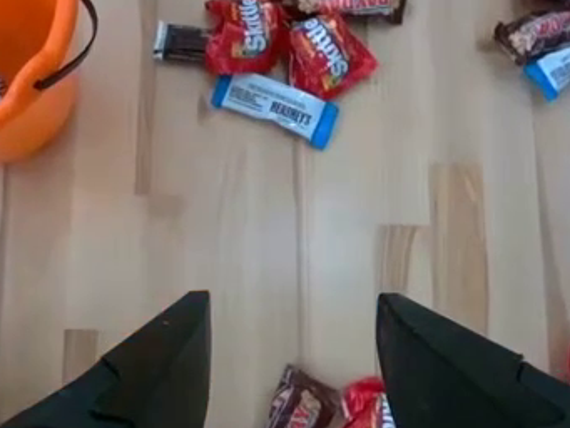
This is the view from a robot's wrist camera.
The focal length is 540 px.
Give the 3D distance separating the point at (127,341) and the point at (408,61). 15.7 inches
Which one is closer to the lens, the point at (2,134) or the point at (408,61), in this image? the point at (2,134)
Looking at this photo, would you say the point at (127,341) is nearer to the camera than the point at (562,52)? yes
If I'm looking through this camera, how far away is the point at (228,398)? 14.7 inches
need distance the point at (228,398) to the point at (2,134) 8.9 inches
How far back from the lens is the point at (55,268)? 14.6 inches
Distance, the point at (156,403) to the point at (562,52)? 18.0 inches
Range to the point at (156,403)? 2.5 inches
